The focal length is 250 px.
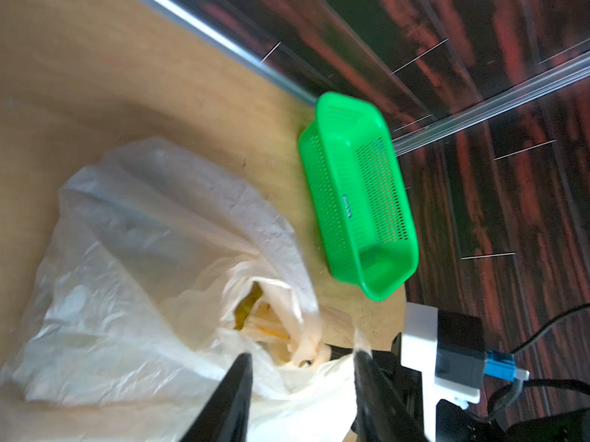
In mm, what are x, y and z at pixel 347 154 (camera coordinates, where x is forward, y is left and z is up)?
(626, -134, 156)

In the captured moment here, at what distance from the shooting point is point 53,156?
0.263 m

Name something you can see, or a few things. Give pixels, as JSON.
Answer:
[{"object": "pineapple", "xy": [247, 306]}, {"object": "green mesh basket", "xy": [384, 183]}, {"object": "loose twist", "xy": [300, 344]}]

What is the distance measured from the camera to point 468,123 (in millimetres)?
666

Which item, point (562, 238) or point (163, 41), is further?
point (562, 238)

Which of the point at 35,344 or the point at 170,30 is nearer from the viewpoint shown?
the point at 35,344

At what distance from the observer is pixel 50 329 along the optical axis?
0.184 metres

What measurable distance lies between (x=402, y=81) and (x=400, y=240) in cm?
34.1

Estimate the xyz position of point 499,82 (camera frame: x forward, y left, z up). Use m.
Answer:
(0.571, -0.473, 0.299)

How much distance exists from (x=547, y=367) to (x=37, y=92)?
933 millimetres

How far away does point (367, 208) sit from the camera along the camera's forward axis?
0.634 meters

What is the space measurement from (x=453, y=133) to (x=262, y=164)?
0.577 metres

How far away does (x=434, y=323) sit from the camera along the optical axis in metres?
0.160

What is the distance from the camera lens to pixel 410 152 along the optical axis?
2.568 feet

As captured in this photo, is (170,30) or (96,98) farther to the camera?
(170,30)

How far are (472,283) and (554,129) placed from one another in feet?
1.221

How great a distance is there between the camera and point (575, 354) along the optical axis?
48.6cm

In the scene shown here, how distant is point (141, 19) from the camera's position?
354mm
